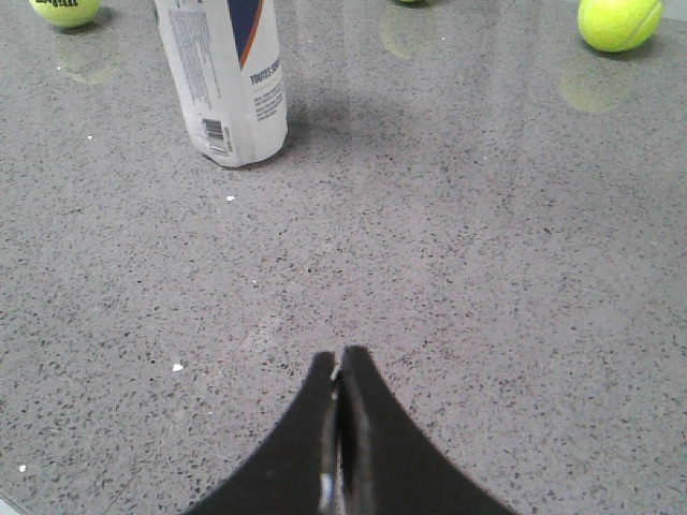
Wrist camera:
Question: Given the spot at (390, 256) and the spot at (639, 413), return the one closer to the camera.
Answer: spot at (639, 413)

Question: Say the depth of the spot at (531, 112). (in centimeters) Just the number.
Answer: 42.8

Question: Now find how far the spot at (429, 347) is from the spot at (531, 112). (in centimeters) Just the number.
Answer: 24.4

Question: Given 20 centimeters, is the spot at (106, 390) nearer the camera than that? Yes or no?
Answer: No

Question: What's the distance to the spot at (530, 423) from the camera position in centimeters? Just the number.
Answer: 25.0

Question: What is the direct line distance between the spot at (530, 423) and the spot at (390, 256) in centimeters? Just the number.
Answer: 12.2

